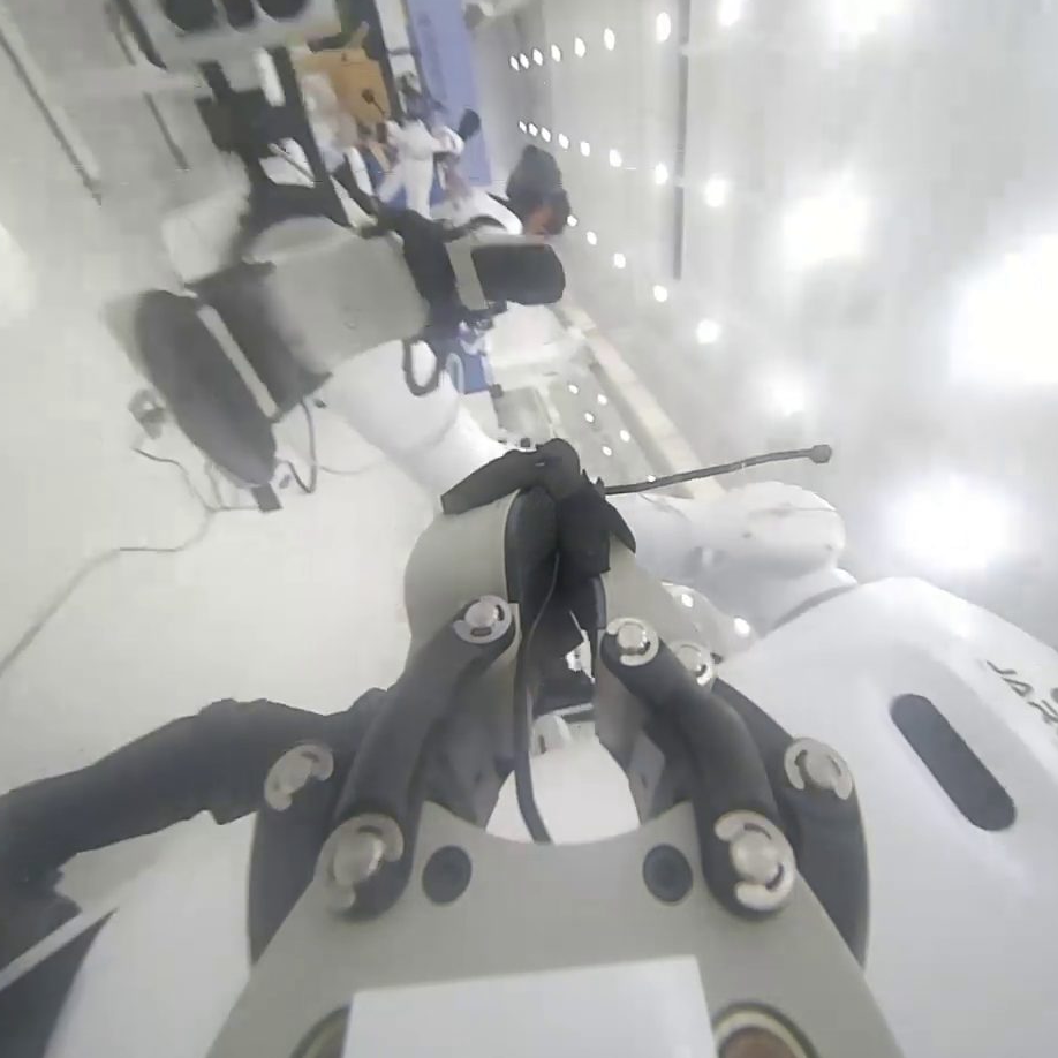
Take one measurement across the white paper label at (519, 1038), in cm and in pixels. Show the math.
Physical size ≈ 3.3 cm
Endpoints: (347, 1038), (711, 1038)
Size in the image = 711 - 347 = 364 px
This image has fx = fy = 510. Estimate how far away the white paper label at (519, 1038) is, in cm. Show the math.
Depth = focal length * physical size / size in the image = 510 * 3.3 / 364 = 4.6 cm
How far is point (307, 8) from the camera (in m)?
0.173
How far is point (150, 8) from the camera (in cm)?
15.3
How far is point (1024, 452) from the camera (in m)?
3.407
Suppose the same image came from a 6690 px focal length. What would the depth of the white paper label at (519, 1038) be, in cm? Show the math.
Depth = focal length * physical size / size in the image = 6690 * 3.3 / 364 = 60.7 cm
